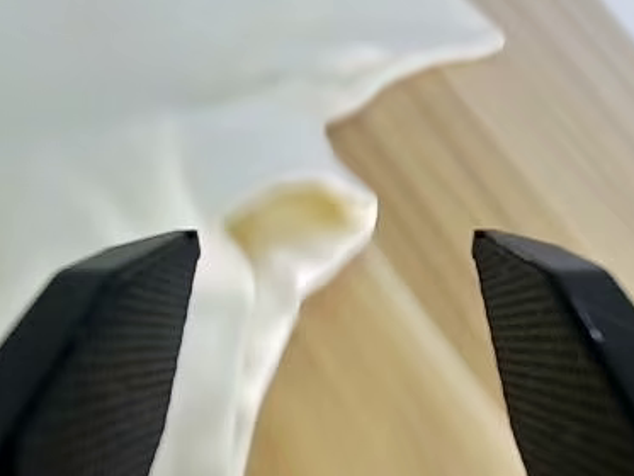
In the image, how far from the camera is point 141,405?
0.260 feet

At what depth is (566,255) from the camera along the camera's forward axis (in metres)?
0.080

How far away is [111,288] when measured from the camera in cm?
6.9

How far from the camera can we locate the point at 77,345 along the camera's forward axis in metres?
0.061

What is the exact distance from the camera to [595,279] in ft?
0.239

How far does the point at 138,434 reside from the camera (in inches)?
3.08

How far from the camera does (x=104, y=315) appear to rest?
6.6 cm

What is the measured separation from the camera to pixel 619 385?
62 mm

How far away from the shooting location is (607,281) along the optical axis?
73 mm
